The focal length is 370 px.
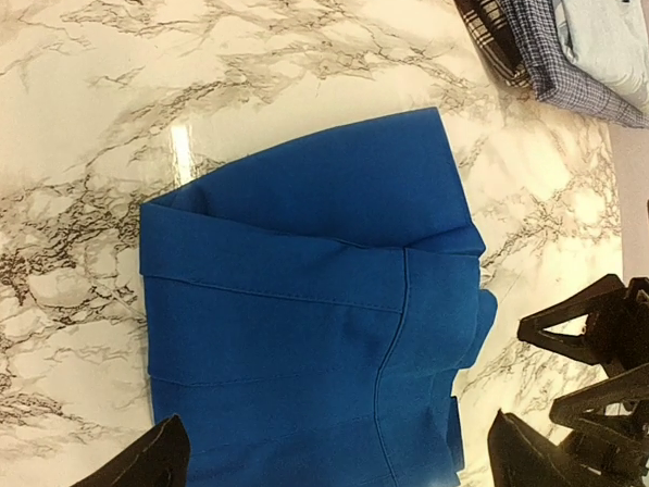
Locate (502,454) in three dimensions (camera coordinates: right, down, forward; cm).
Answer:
(4.8, 5.7, 8.0)

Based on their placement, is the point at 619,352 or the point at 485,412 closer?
the point at 619,352

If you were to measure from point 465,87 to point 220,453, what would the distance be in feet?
1.153

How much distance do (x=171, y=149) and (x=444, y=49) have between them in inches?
10.04

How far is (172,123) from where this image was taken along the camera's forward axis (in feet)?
0.665

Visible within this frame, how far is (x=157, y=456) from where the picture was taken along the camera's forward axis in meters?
0.075

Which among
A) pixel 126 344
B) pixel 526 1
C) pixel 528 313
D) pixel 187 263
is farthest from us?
pixel 528 313

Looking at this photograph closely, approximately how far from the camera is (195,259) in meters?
0.171

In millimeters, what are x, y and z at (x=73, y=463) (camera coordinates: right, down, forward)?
(-165, 141, 170)

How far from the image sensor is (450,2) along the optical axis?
0.304 m

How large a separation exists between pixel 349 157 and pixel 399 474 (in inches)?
7.97

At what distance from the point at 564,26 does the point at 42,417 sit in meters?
0.525

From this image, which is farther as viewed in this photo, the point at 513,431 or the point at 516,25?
the point at 516,25

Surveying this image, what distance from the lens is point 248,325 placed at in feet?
0.591

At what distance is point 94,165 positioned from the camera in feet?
0.600

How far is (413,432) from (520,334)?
9.4 centimetres

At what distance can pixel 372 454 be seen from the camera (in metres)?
0.200

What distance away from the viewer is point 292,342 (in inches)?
7.44

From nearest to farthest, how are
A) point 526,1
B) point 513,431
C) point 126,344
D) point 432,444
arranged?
point 513,431 → point 126,344 → point 432,444 → point 526,1

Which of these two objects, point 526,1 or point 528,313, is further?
point 528,313

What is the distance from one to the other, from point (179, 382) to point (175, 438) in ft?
0.291

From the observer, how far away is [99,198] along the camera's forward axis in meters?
0.185

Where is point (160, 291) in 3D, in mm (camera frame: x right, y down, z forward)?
(-81, 23, 167)
